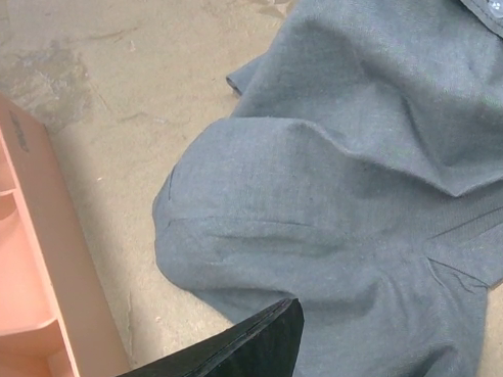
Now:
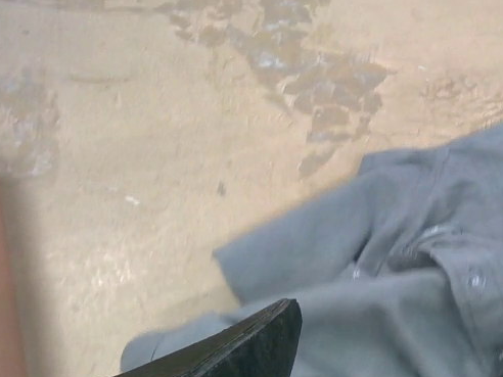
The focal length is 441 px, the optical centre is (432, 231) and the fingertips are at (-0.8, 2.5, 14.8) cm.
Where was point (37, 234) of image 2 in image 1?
[86, 164]
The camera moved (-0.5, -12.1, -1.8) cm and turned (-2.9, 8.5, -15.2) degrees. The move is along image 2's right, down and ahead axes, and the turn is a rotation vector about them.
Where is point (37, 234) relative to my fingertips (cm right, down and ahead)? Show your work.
Match in image 1: (86, 164)
Lens distortion: small
Corrected for the turn = (86, 164) rotated by (2.9, -8.5, 15.2) degrees = (-1, 18)
Disparity in y = 18 - 234 = -216 px
Pixels from centre = 18 - 231 = -213 px
Depth = (focal length · move down - pixels from centre · move ahead) / disparity = (441 · (-12.1) - (-213) · (-1.8)) / (-216) = (-5336.1 - 383.4) / (-216) = -5719.5 / (-216) = 26.5 cm
Right of the camera ≈ -24.1 cm
Down from the camera ≈ 0.2 cm
From the fingertips = (right, down, depth) - fingertips = (-24.1, 0.2, 26.5) - (-0.8, 2.5, 14.8) = (-23.3, -2.3, 11.7) cm
Would the fingertips close on that exact spot? no
